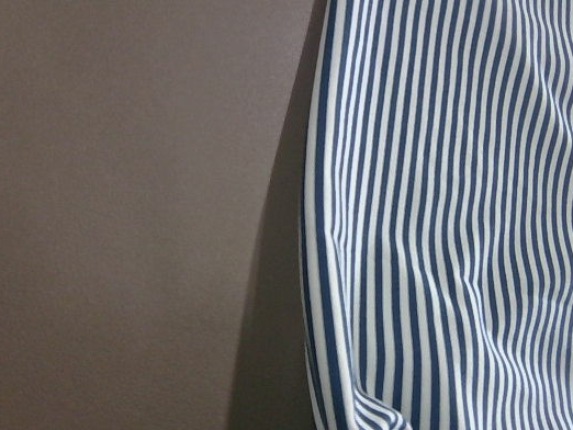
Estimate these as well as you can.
| camera-to-pixel <559, 346> distance (millimetres) | 217 |
| pixel <197, 191> z-depth (millimetres) | 161 |
| distant one of pixel <520, 129>, pixel <272, 419> | pixel <520, 129> |
| measured depth of pixel <81, 377> (millimetres) | 139 |
